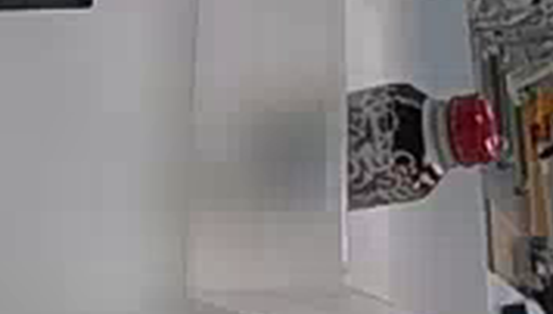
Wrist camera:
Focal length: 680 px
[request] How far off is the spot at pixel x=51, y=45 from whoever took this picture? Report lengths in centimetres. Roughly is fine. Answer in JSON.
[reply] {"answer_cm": 30}
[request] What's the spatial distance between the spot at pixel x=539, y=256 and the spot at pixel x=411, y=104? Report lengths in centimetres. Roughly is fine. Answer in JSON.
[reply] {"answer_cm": 431}
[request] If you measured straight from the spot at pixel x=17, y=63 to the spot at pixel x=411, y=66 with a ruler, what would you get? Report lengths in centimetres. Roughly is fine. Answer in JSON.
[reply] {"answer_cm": 39}
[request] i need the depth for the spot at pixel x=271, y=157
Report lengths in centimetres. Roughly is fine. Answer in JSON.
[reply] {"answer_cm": 34}
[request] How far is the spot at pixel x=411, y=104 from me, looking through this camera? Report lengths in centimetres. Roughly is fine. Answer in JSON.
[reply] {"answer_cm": 35}
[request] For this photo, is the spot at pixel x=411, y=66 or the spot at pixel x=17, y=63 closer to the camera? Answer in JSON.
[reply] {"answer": "spot at pixel x=17, y=63"}
